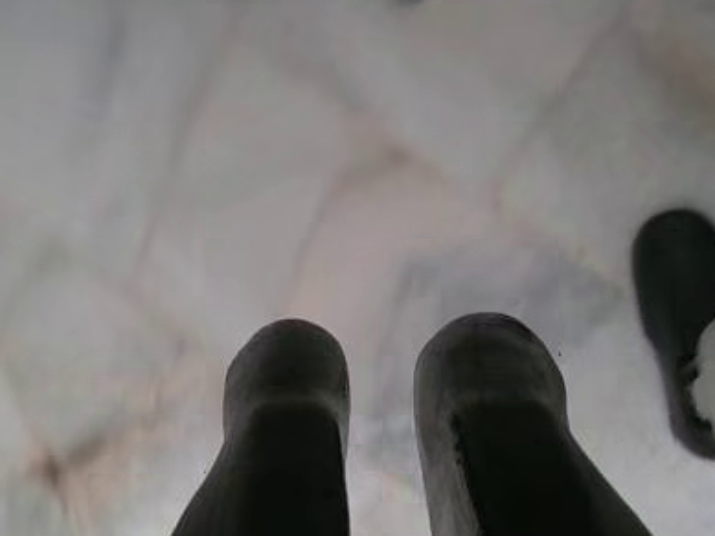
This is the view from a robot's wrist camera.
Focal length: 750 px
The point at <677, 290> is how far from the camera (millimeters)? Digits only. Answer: 548
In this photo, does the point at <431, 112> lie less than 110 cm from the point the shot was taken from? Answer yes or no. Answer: yes
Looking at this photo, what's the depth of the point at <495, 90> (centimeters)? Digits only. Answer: 60.2
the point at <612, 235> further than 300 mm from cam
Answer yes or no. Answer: yes
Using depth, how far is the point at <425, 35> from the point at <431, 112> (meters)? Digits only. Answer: 0.060
